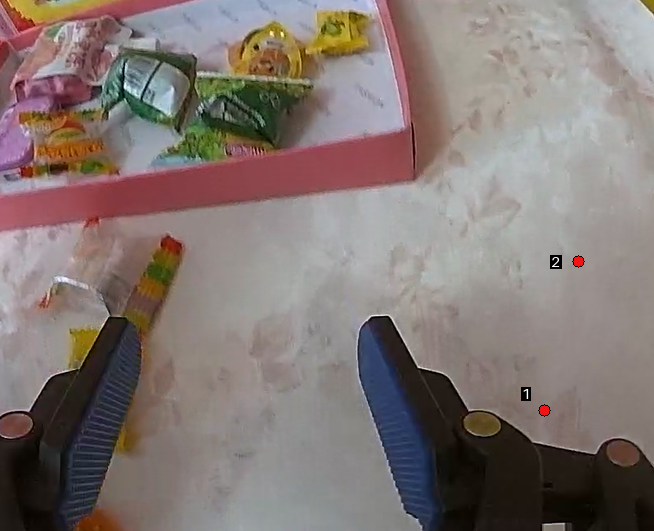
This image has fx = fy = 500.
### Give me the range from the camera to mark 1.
Approximately 15.3 cm

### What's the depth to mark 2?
Approximately 17.7 cm

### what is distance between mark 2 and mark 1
Approximately 5.9 cm

